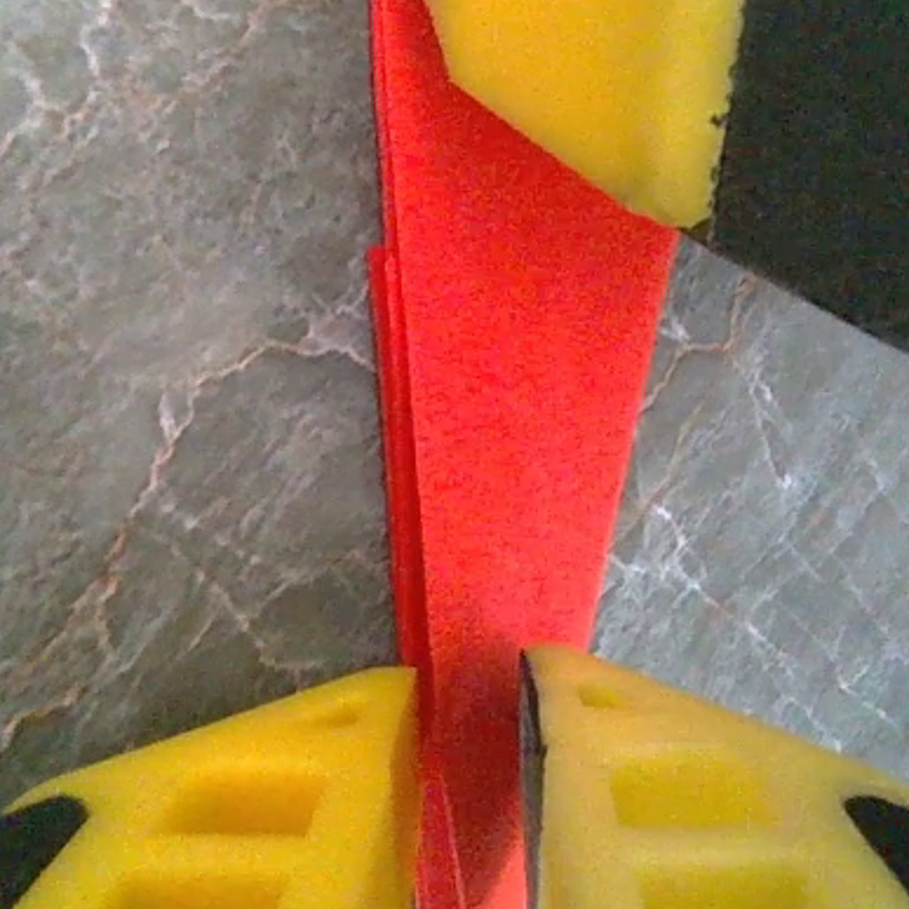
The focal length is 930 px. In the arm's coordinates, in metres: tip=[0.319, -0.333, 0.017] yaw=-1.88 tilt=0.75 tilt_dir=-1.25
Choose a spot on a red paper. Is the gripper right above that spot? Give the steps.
Red paper: pixel (517, 283)
Going straight down, the gripper lands at: (448, 690)
Error right in the picture ~ 0.009 m
Error up in the picture ~ 0.043 m
Picture right, in the arm's axes = (cos(yaw), sin(yaw)) = (cos(-1.88), sin(-1.88)) = (-0.304, -0.953)
Picture up, in the arm's axes = (-sin(yaw), cos(yaw)) = (0.953, -0.304)
Move = error right * picture right + error up * picture up = 0.009 * (-0.304, -0.953) + 0.043 * (0.953, -0.304) = (0.038, -0.022) m
Goal = tip + move = (0.319, -0.333) + (0.038, -0.022) = (0.357, -0.355) m
Distance to move = sqrt(0.038**2 + (-0.022)**2) = 0.044 m
Lined up (within 0.02 m)? 0.044 >= 0.02, so no
